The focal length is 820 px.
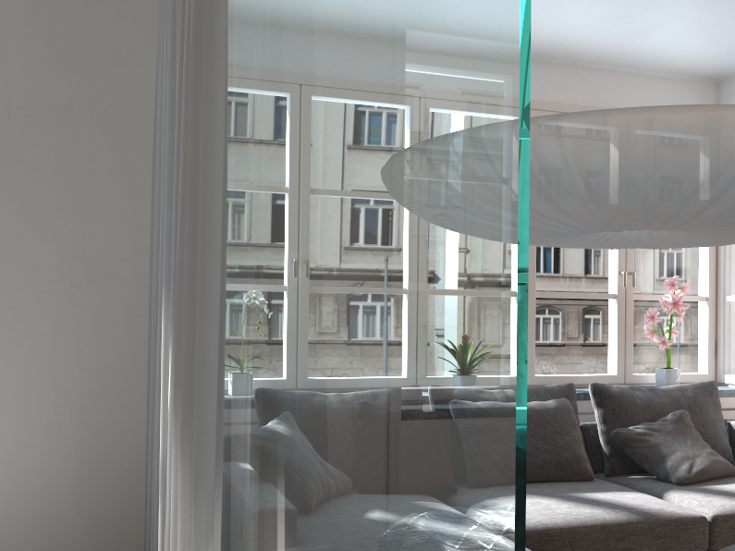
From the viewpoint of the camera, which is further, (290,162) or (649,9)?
(649,9)

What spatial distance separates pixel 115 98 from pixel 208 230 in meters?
1.91

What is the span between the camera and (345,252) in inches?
39.3

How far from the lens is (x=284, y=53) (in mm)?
1387

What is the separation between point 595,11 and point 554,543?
2.65 m

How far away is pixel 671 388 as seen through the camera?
4.45 metres

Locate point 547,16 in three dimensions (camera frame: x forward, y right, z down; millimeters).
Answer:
(4268, 934, -1340)

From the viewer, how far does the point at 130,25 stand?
3302 millimetres

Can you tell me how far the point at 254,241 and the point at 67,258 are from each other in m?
1.82

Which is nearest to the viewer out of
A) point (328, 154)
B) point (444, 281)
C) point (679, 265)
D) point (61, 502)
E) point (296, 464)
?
point (444, 281)

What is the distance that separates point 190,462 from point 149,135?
203 cm

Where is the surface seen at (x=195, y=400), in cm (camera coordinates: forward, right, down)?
(157, -33, 24)

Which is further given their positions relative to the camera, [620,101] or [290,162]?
[620,101]

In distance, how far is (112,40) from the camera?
3.28m

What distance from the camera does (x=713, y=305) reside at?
5.23 metres

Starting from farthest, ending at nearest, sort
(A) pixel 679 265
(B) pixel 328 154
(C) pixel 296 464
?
(A) pixel 679 265 → (C) pixel 296 464 → (B) pixel 328 154

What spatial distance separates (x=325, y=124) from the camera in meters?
1.11

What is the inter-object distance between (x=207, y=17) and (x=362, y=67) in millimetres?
798

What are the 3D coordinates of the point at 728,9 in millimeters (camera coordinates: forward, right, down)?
(4129, 1821, -1337)

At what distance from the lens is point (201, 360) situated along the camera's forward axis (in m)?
1.58

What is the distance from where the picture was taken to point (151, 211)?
3104 mm

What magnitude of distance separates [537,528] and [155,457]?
5.14 feet

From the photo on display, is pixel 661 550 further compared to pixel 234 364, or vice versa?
pixel 661 550
